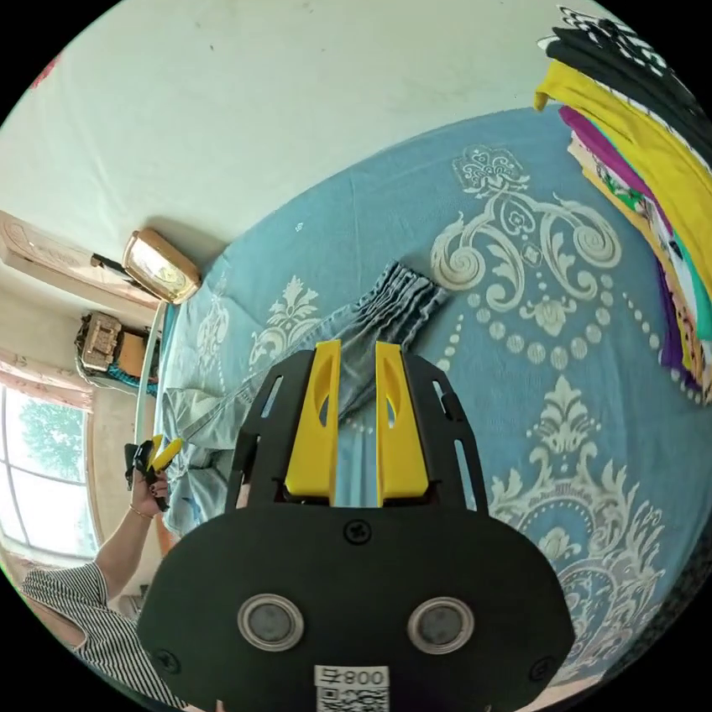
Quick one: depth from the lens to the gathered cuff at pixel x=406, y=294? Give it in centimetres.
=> 27.5cm
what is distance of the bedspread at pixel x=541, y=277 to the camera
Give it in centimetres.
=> 20.3cm
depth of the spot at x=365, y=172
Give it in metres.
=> 0.394m
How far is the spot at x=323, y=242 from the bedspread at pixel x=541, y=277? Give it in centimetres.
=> 36.3cm
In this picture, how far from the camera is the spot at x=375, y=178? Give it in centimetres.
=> 37.5cm
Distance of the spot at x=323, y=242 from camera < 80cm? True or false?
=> true
